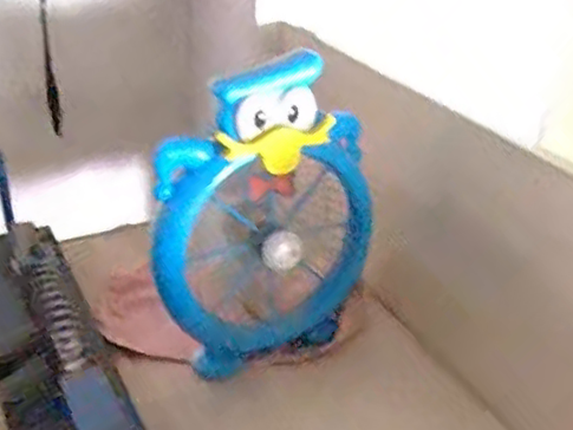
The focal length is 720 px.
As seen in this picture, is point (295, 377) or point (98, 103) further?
point (98, 103)

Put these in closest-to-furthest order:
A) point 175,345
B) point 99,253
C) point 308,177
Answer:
1. point 308,177
2. point 175,345
3. point 99,253

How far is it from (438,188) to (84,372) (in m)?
0.402

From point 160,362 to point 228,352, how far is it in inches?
2.88

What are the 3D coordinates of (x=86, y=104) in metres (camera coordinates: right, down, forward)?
(-0.393, -0.218, 1.433)

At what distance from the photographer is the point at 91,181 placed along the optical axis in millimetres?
1512

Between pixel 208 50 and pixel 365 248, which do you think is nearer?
pixel 365 248

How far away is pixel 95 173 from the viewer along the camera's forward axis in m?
1.508

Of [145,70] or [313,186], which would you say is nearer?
[313,186]

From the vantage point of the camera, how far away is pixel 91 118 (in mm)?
1454

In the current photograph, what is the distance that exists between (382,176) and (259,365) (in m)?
0.240

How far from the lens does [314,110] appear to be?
26.19 inches

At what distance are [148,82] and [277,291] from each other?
81.7 centimetres

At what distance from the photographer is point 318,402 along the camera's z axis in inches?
29.62

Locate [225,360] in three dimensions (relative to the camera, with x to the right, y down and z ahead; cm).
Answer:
(-6.5, 15.4, 76.1)

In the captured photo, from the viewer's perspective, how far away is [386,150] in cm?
73.7

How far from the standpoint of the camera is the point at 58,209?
4.922 feet

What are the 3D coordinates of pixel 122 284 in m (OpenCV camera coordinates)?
(-0.191, 0.080, 0.845)

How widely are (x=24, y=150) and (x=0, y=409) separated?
83.4cm

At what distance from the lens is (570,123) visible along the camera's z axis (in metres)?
1.998

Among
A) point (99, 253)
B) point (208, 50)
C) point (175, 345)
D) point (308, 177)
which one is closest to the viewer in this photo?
point (308, 177)

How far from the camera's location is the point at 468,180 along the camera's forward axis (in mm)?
730

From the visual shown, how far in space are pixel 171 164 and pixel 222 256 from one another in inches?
5.02
